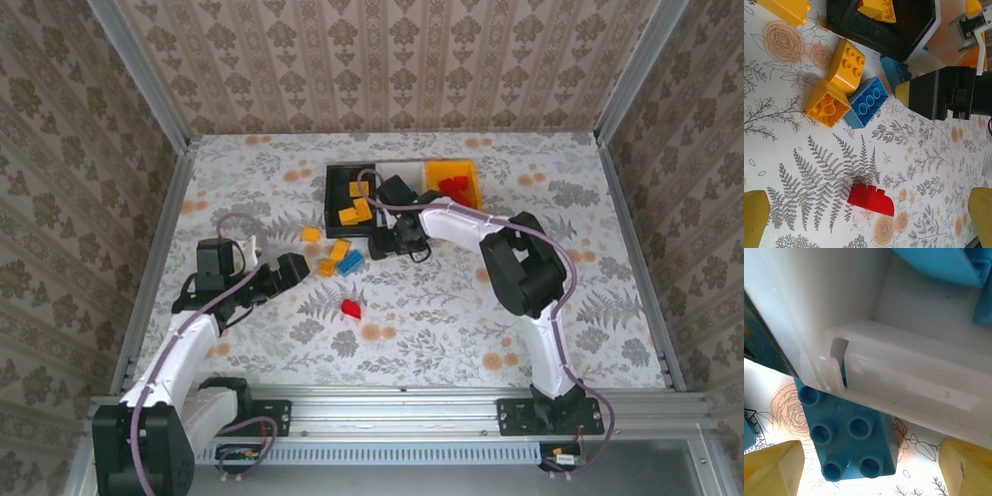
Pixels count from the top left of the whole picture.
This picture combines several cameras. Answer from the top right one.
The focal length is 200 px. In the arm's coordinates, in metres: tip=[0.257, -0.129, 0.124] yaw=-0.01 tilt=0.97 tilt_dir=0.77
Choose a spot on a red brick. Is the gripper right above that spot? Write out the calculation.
Red brick: at (870, 199)
Where the gripper would land: (773, 180)
Error right in the image: about 0.089 m
Error up in the image: about -0.023 m
Image right, in the arm's axes = (cos(yaw), sin(yaw)) = (cos(-0.01), sin(-0.01)) = (1.000, -0.010)
Image up, in the arm's axes = (-sin(yaw), cos(yaw)) = (0.010, 1.000)
Move = error right * image right + error up * image up = 0.089 * (1.000, -0.010) + (-0.023) * (0.010, 1.000) = (0.089, -0.024) m
Target = tip + move = (0.257, -0.129) + (0.089, -0.024) = (0.346, -0.153) m
Length of the move = sqrt(0.089^2 + (-0.024)^2) = 0.092 m
Lined up (within 0.02 m)? 0.092 >= 0.02, so no
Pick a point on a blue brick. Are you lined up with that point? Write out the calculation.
Blue brick: at (867, 101)
Where the gripper would land: (773, 180)
Error right in the image: about 0.097 m
Error up in the image: about 0.086 m
Image right, in the arm's axes = (cos(yaw), sin(yaw)) = (cos(-0.01), sin(-0.01)) = (1.000, -0.010)
Image up, in the arm's axes = (-sin(yaw), cos(yaw)) = (0.010, 1.000)
Move = error right * image right + error up * image up = 0.097 * (1.000, -0.010) + 0.086 * (0.010, 1.000) = (0.098, 0.085) m
Target = tip + move = (0.257, -0.129) + (0.098, 0.085) = (0.355, -0.044) m
Length of the move = sqrt(0.098^2 + 0.085^2) = 0.130 m
Lined up (within 0.02 m)? 0.130 >= 0.02, so no
